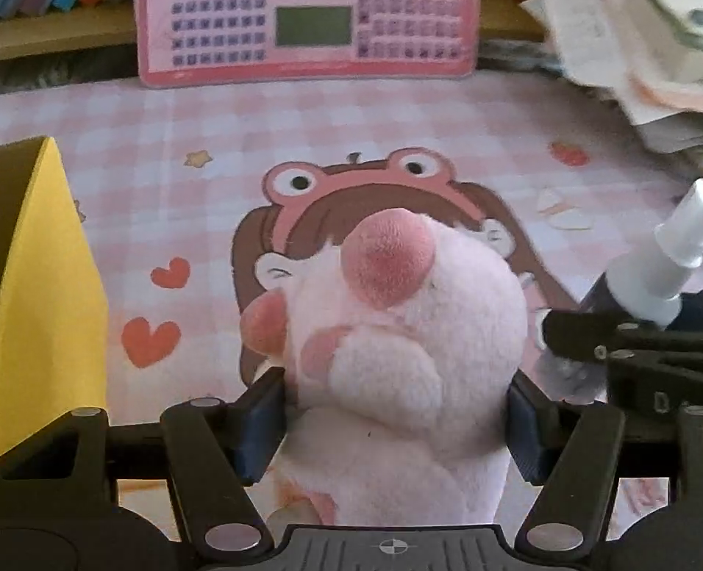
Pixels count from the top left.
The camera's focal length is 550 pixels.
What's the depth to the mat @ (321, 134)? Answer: About 41.8 cm.
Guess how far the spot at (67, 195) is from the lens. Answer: About 22.7 cm.
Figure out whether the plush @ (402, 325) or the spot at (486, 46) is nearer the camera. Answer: The plush @ (402, 325).
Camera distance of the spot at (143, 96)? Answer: About 43.6 cm.
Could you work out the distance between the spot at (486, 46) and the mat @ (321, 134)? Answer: About 23.9 cm.
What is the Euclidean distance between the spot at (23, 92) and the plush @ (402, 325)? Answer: About 49.4 cm.
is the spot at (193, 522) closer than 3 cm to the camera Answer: Nope.
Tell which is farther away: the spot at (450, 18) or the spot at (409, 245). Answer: The spot at (450, 18).
